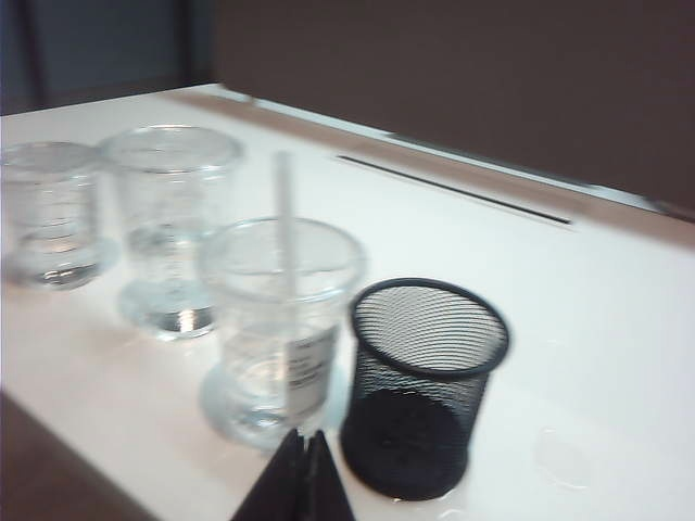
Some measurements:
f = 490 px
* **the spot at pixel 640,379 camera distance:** 0.400 meters
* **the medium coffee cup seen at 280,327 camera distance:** 0.259 meters
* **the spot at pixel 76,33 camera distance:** 2.731 meters
